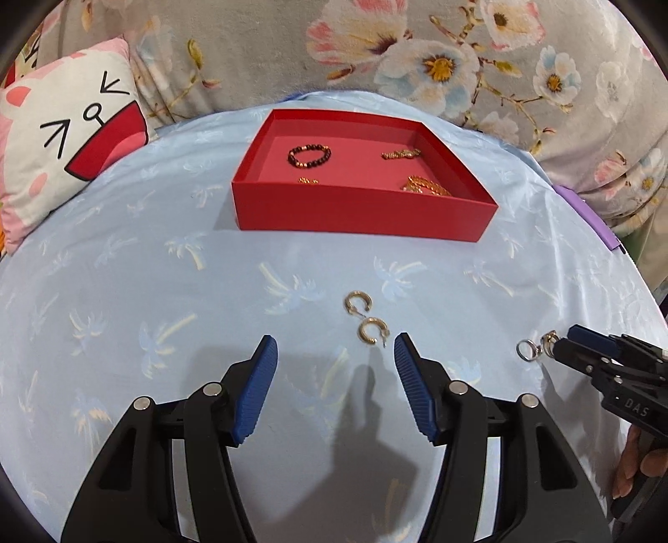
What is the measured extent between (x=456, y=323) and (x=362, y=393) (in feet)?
0.286

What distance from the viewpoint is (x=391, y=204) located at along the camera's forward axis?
202mm

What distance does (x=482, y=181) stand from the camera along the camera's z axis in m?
0.363

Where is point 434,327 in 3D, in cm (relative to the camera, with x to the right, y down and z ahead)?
(6.9, 3.9, 16.4)

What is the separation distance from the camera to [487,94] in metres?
0.389

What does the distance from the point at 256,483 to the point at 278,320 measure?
3.87 inches

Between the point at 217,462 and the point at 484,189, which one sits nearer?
the point at 217,462

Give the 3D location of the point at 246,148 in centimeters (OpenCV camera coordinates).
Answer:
(-13.1, -18.2, 33.7)

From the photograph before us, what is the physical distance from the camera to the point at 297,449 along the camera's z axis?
104mm

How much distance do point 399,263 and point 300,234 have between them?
86 millimetres

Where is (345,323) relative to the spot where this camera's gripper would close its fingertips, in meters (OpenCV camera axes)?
(0.007, -0.001, 0.030)

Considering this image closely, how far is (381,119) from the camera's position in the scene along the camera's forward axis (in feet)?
1.163

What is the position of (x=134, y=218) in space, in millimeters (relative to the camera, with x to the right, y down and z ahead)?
(-218, -57, 213)

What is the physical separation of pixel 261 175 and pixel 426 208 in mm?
190

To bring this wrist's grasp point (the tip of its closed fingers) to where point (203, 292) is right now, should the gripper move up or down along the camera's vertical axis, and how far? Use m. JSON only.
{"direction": "up", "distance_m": 0.020}

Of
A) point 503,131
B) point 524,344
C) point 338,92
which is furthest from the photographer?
point 503,131

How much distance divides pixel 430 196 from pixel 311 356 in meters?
0.155

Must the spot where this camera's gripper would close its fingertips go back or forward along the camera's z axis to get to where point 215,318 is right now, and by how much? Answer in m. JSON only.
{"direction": "forward", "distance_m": 0.020}

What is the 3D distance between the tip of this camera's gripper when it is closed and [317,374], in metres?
0.025

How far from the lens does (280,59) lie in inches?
13.88

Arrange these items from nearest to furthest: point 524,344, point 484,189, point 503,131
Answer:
point 524,344
point 484,189
point 503,131

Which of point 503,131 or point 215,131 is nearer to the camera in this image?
point 215,131

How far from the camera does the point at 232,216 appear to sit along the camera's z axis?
22.7 centimetres

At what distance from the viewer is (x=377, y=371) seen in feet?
0.458

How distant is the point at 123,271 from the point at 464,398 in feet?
0.803

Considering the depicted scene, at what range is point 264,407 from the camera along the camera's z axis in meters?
0.118

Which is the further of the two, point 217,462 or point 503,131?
point 503,131
